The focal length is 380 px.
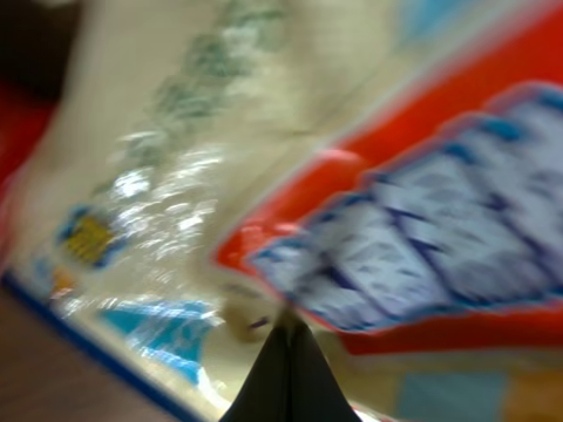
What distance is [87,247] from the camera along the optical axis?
10.9 centimetres

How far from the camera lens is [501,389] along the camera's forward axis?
0.299 ft

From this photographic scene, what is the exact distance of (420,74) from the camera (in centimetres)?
6.5

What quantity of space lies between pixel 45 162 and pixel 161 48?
1.85 inches

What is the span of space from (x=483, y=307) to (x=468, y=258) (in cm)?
1.4

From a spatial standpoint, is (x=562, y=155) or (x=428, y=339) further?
(x=428, y=339)

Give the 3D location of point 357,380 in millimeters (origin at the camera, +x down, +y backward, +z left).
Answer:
(48, -106, -21)

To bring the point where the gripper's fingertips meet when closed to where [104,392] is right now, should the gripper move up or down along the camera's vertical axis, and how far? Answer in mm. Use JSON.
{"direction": "down", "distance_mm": 43}

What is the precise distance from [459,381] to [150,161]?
94 millimetres

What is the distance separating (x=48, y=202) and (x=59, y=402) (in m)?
0.13

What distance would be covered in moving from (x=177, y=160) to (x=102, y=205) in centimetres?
2.7

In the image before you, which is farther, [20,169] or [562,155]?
[20,169]

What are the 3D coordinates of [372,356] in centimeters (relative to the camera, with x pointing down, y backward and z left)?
(3.9, -10.2, -2.5)

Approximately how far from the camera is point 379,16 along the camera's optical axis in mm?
63

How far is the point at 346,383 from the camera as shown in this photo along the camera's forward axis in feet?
0.35

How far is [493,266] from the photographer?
0.255 feet

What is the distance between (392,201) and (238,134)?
35mm

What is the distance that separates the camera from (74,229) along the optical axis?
10.7 centimetres

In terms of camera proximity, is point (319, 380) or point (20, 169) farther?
point (20, 169)

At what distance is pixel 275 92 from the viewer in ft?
0.25

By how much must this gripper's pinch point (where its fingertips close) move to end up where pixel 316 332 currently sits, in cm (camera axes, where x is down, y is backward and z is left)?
(-0.1, -0.7, -0.7)

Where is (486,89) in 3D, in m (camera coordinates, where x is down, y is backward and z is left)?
(-0.021, -0.063, -0.035)

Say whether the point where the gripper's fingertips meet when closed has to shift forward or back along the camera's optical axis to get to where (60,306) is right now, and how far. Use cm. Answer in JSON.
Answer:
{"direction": "forward", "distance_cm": 3.3}

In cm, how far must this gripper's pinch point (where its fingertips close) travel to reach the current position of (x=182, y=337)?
4.0

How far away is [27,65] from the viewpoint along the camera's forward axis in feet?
0.29
